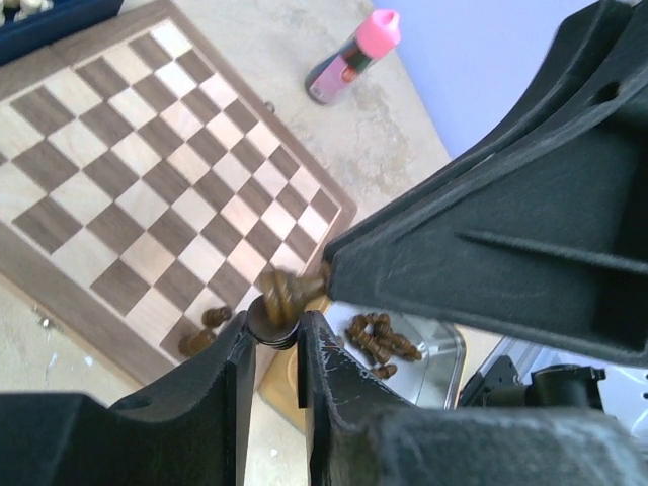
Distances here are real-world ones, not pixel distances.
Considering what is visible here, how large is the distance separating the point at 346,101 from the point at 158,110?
11.75 inches

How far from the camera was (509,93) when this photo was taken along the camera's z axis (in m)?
0.702

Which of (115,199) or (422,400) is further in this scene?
(422,400)

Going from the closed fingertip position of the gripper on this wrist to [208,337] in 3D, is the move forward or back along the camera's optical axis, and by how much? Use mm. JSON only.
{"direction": "forward", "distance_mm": 145}

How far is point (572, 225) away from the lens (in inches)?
4.62

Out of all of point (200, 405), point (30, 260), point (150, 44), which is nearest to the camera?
point (200, 405)

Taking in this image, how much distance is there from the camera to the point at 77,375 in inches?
11.03

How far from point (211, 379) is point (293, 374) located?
17 mm

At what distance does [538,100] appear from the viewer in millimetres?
134

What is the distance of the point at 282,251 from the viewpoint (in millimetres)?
399

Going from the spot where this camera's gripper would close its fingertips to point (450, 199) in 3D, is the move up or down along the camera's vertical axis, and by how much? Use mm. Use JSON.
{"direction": "up", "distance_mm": 37}

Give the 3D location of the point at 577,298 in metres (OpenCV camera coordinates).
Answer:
(0.068, 0.015, 0.120)

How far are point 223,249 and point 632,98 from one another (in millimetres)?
299

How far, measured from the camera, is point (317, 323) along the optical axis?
0.125m

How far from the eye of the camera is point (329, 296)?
113mm

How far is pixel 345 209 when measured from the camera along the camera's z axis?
1.571ft

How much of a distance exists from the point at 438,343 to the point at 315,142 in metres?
0.276

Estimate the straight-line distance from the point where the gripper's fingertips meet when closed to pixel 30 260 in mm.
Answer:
206

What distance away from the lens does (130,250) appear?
0.305 meters

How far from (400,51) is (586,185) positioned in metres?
0.757

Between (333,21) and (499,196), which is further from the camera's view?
(333,21)

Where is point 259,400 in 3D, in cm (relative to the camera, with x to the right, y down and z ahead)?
(-1.5, 3.5, 9.7)

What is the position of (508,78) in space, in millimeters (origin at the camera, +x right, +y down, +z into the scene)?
(290, -259, 695)

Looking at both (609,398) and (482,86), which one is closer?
(609,398)

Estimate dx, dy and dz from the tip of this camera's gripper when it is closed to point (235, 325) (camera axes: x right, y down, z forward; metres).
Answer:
(-0.012, -0.003, -0.024)

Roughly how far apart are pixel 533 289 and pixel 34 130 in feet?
1.049

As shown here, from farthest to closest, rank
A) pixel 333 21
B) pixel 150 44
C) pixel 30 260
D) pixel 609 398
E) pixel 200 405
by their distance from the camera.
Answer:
pixel 333 21 > pixel 609 398 > pixel 150 44 > pixel 30 260 > pixel 200 405
